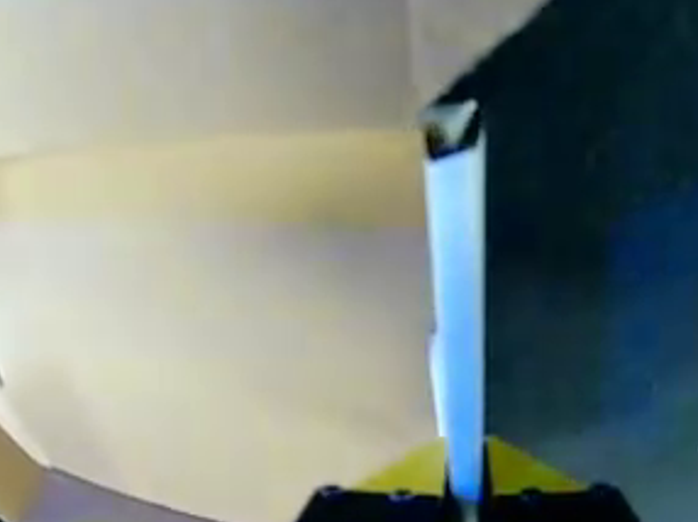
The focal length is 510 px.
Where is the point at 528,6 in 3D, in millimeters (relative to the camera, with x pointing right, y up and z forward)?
(28, 43, 74)

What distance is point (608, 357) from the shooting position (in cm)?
9.9

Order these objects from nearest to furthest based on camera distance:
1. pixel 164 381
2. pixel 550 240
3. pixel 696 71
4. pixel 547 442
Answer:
pixel 696 71 < pixel 550 240 < pixel 547 442 < pixel 164 381

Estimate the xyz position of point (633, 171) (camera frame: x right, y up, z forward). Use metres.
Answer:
(0.050, 0.016, 0.081)

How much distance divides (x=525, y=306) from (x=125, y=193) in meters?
0.10

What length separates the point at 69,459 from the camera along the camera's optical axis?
0.20 m

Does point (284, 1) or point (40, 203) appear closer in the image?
point (284, 1)

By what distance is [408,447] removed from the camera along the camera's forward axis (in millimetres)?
128

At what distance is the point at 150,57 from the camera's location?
0.10 m

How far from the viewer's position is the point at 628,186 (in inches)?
3.23

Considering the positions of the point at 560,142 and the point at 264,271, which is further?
the point at 264,271

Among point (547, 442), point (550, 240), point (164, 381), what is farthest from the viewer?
point (164, 381)

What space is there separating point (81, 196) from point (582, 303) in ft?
0.41

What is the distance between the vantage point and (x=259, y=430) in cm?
14.1

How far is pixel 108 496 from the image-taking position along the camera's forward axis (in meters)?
0.19

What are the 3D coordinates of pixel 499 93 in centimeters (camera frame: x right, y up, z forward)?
(2.5, 2.9, 8.2)

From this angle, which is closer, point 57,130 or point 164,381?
point 57,130

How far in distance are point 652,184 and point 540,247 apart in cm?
2.5

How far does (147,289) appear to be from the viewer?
0.419ft

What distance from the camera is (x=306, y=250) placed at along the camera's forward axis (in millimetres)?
109

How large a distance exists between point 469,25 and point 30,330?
172 millimetres

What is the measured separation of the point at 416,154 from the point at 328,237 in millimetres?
26
